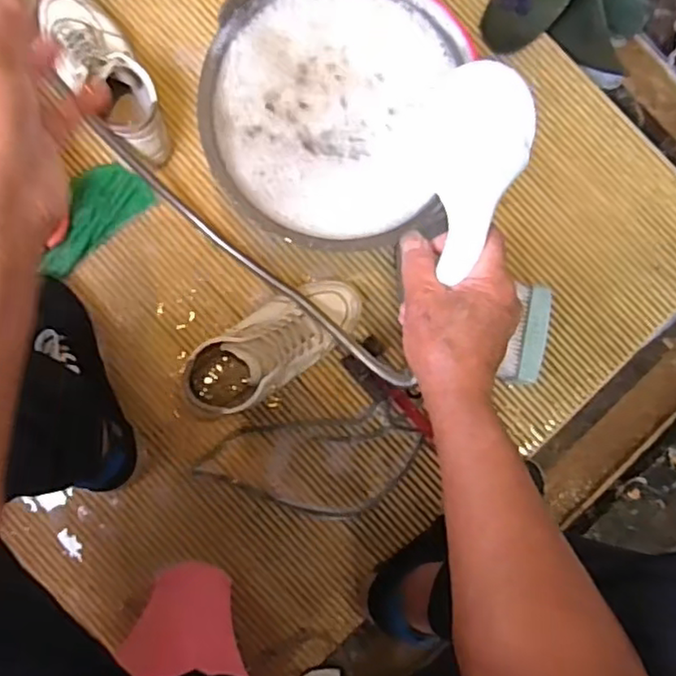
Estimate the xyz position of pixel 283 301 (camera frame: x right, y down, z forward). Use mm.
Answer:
(-67, -43, 759)

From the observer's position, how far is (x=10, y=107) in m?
0.290

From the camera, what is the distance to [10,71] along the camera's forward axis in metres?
0.295

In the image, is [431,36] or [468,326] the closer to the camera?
[468,326]

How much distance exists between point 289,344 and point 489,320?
12.35 inches

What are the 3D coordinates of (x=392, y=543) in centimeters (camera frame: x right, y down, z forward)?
(6.3, 25.3, 79.5)

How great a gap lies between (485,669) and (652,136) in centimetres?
78.3

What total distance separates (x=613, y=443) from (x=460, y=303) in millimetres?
500

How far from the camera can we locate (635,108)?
91.2 cm

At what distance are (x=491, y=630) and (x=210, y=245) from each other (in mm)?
556

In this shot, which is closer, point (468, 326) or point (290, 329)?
point (468, 326)

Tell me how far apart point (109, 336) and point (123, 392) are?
0.070 m

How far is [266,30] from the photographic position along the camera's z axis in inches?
25.70

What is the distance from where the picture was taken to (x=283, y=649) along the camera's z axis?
0.765 meters

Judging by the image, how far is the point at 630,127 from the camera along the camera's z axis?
884mm

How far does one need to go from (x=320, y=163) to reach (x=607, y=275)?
17.34 inches

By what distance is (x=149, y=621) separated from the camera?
67.9 cm

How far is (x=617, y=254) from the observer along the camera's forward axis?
88.5cm

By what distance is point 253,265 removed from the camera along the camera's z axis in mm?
797

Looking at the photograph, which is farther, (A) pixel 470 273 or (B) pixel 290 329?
(B) pixel 290 329

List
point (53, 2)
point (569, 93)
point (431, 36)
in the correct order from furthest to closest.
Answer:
point (569, 93) > point (53, 2) > point (431, 36)

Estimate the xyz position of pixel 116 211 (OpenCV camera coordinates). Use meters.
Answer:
(-0.279, -0.158, 0.782)

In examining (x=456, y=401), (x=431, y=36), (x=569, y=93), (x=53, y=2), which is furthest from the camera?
(x=569, y=93)
